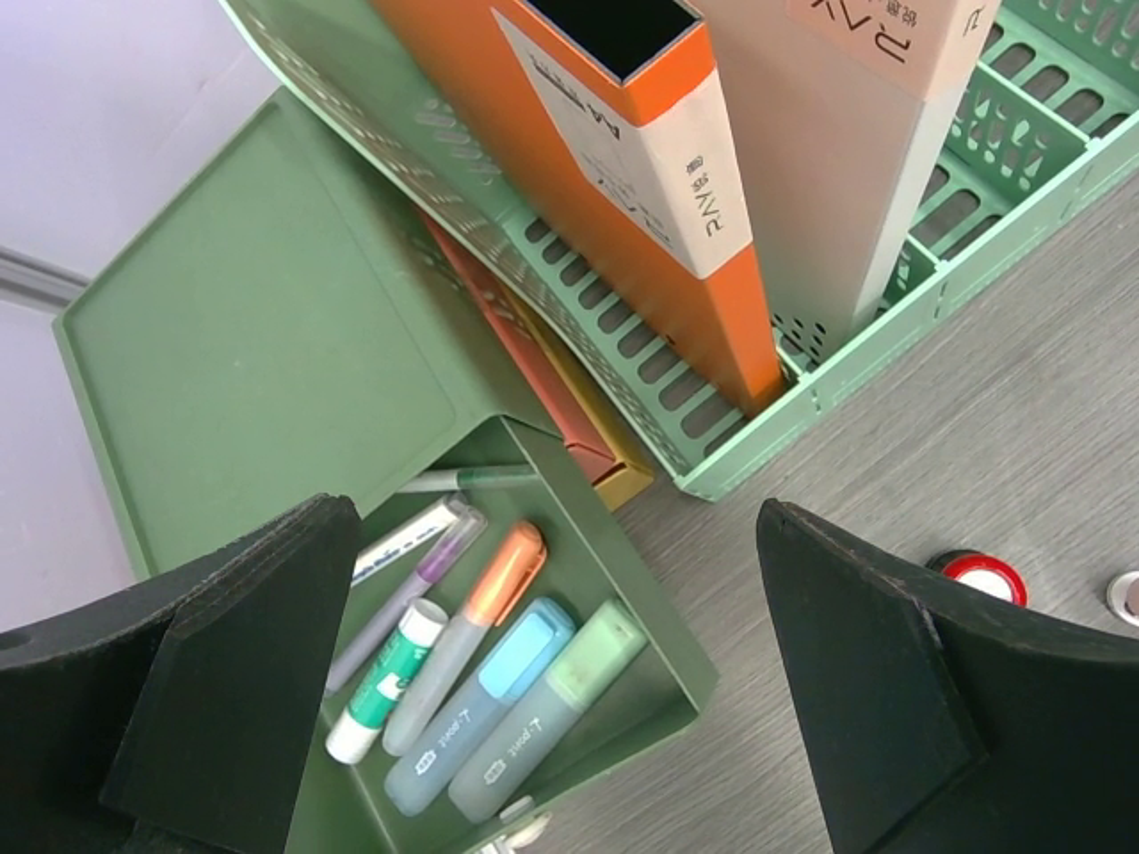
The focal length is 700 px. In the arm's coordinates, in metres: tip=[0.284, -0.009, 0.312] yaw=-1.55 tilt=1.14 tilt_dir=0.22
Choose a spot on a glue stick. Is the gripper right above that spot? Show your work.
Glue stick: at (395, 675)
Going straight down, the gripper lands at: (763, 560)
Offset right in the image: about -0.140 m
Offset up in the image: about -0.053 m
Image right, in the arm's axes = (cos(yaw), sin(yaw)) = (cos(-1.55), sin(-1.55)) = (0.021, -1.000)
Image up, in the arm's axes = (-sin(yaw), cos(yaw)) = (1.000, 0.021)
Move = offset right * image right + offset up * image up = -0.140 * (0.021, -1.000) + (-0.053) * (1.000, 0.021) = (-0.056, 0.139) m
New position = tip + move = (0.284, -0.009) + (-0.056, 0.139) = (0.228, 0.130) m
Distance to move = sqrt((-0.056)^2 + 0.139^2) = 0.150 m
Lined up (within 0.02 m)? 0.150 >= 0.02, so no
